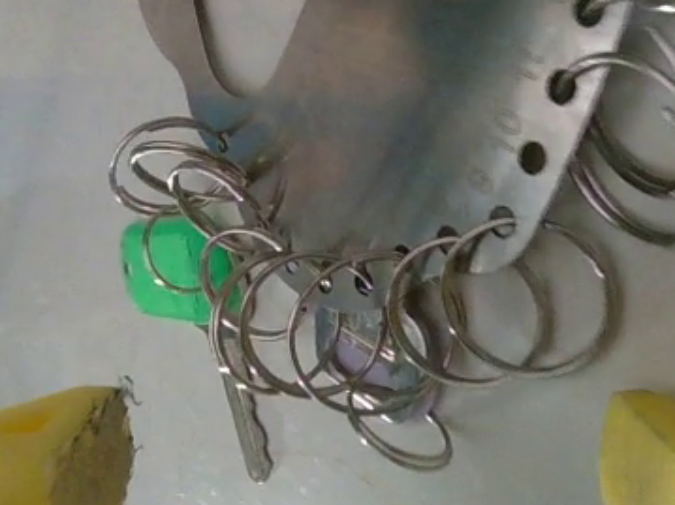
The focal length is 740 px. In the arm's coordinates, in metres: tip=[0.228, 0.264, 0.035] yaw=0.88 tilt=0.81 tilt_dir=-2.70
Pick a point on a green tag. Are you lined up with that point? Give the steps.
Green tag: pixel (177, 244)
Going straight down, the gripper lands at: (464, 373)
Offset right in the image ~ -0.070 m
Offset up in the image ~ 0.007 m
Image right, in the arm's axes = (cos(yaw), sin(yaw)) = (cos(0.88), sin(0.88)) = (0.637, 0.771)
Image up, in the arm's axes = (-sin(yaw), cos(yaw)) = (-0.771, 0.637)
Move = offset right * image right + offset up * image up = -0.070 * (0.637, 0.771) + 0.007 * (-0.771, 0.637) = (-0.050, -0.050) m
Goal = tip + move = (0.228, 0.264) + (-0.050, -0.050) = (0.178, 0.214) m
Distance to move = sqrt((-0.050)**2 + (-0.050)**2) = 0.071 m
Lined up (within 0.02 m)? 0.071 >= 0.02, so no
